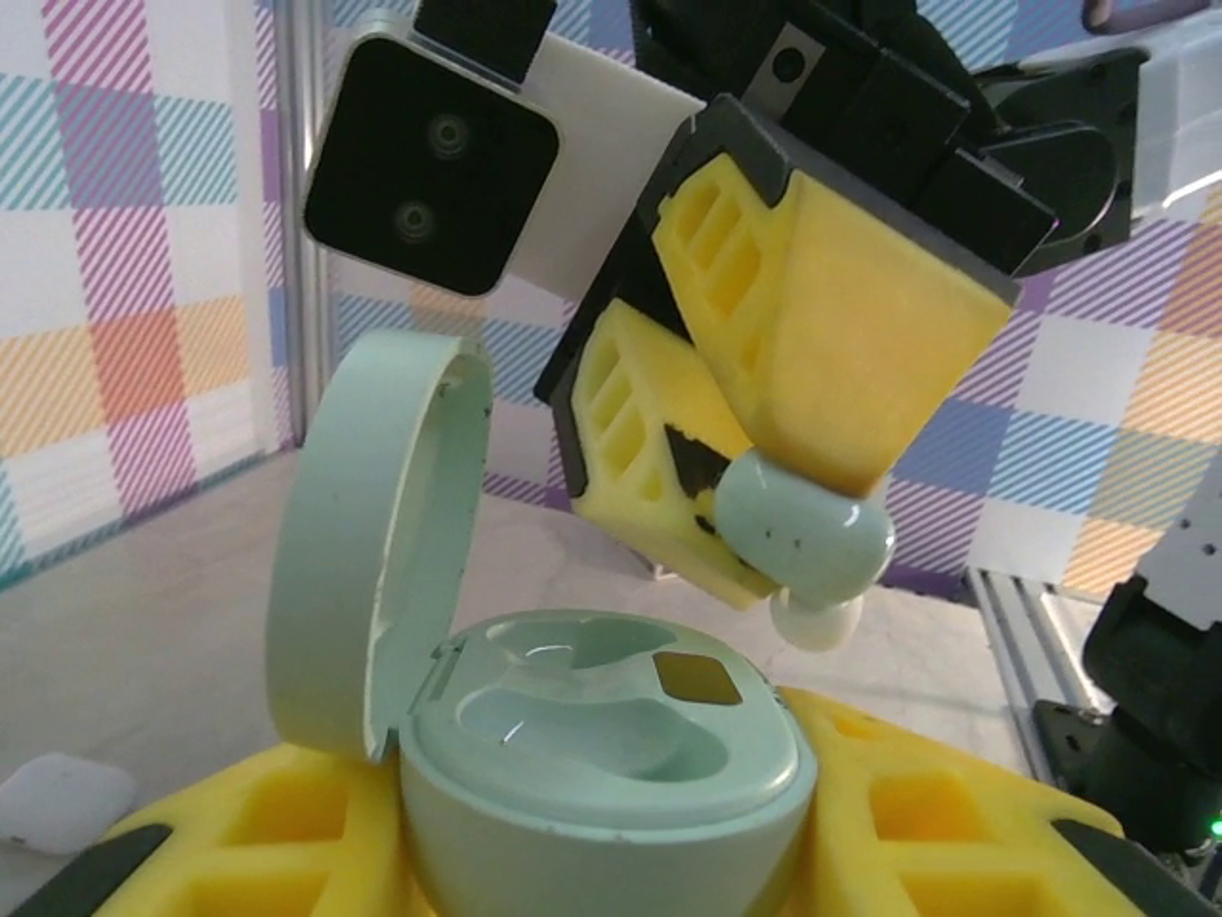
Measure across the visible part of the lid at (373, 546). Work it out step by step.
Real size: about 3.6 cm
Opposite edges: (333, 749), (416, 333)
Size in pixels = sqrt((416 - 333)^2 + (749 - 333)^2) = 424 px
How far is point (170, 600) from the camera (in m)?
0.55
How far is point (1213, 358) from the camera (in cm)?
62.6
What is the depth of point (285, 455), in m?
0.81
